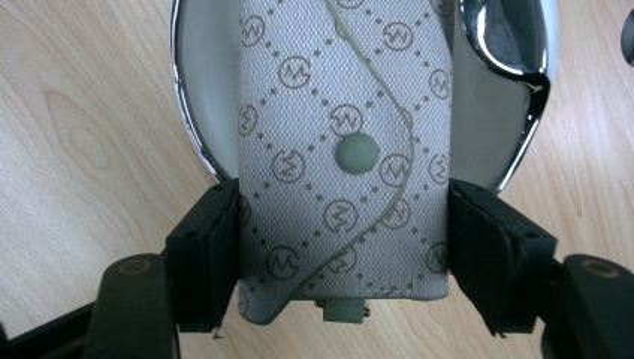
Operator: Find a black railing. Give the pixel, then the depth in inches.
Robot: There isn't a black railing in this view.
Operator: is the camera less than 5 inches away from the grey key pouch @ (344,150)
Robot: Yes.
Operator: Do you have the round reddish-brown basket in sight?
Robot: No.
